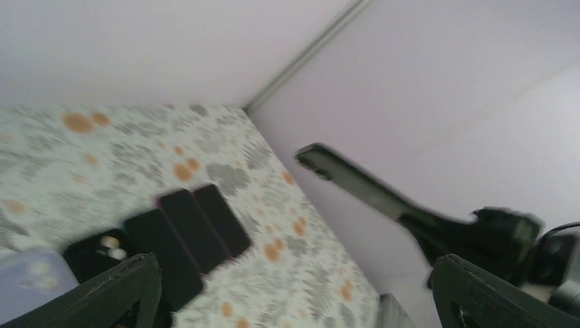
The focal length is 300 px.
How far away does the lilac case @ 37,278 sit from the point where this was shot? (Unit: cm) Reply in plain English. From the viewpoint of this photo, the lilac case @ 37,278 is 30.1 cm away.
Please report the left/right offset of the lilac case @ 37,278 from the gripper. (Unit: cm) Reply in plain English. For the fingers to line up with the lilac case @ 37,278, the hand should shift 26.5 cm to the left.
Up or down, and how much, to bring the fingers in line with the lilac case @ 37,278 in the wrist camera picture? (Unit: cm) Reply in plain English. The TCP, moving up or down in the tool frame to center on the lilac case @ 37,278, needs to go 16.3 cm down.
